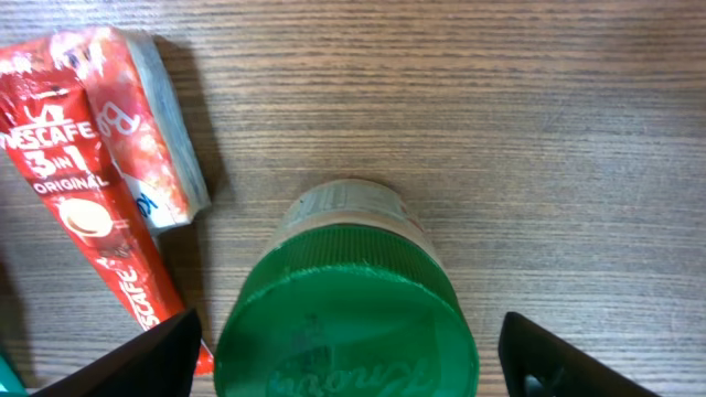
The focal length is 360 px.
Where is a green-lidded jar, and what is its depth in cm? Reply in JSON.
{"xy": [346, 326], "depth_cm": 8.1}
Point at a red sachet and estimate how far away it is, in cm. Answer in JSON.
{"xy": [52, 143], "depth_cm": 11.5}
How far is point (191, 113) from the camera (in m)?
0.15
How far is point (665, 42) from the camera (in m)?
0.14
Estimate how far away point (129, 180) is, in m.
0.13
